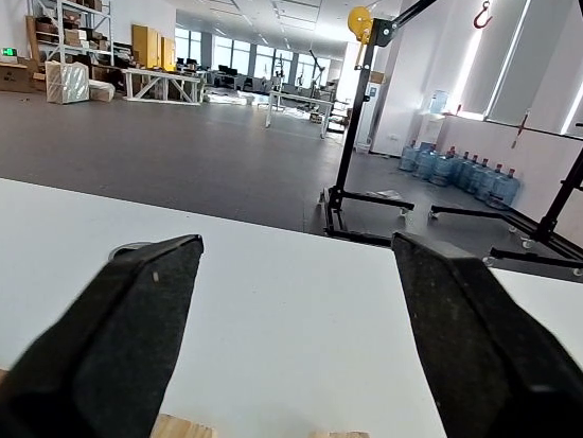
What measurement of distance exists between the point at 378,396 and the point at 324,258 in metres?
0.189

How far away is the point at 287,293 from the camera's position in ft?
1.068

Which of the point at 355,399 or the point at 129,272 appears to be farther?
the point at 355,399

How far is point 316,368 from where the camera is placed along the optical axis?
0.808 feet

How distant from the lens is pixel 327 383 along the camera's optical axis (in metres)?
0.235

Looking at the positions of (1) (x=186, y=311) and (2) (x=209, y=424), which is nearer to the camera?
(1) (x=186, y=311)

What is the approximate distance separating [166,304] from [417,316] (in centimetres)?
6.5

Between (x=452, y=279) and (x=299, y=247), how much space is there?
0.350 metres

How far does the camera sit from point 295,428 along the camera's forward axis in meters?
0.200

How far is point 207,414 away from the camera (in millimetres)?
198

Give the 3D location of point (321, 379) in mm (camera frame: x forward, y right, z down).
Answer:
(238, 22, 119)

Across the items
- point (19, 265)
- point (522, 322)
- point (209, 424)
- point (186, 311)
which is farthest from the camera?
point (19, 265)

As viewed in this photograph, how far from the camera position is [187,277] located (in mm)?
92

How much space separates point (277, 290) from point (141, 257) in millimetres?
261

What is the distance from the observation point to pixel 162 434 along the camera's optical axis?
0.539ft

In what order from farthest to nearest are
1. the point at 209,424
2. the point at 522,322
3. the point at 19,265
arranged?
the point at 19,265
the point at 209,424
the point at 522,322

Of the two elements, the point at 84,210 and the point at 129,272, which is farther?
the point at 84,210

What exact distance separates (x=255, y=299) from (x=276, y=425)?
0.123m

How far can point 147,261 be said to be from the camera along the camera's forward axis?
0.072 meters

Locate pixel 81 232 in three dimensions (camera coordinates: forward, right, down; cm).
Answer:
(36.0, -23.9, 1.6)

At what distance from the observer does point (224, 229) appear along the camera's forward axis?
1.404 ft

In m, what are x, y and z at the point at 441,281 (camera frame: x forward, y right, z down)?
(0.073, 0.034, 0.014)

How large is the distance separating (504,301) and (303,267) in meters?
0.317
